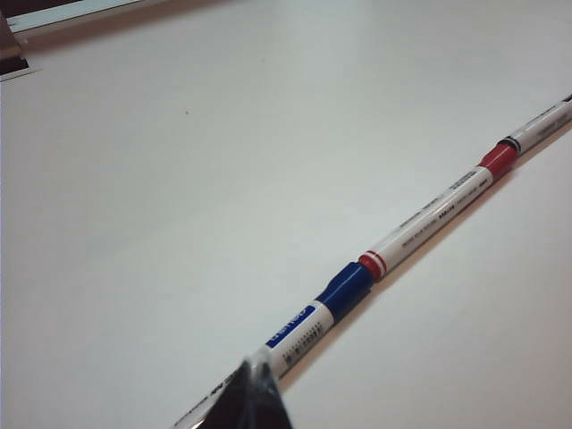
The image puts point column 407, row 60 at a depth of 41.0 centimetres.
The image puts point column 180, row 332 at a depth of 20.6 centimetres.
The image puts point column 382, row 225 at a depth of 24.9 centimetres.
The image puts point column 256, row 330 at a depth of 20.4 centimetres.
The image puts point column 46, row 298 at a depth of 22.8 centimetres.
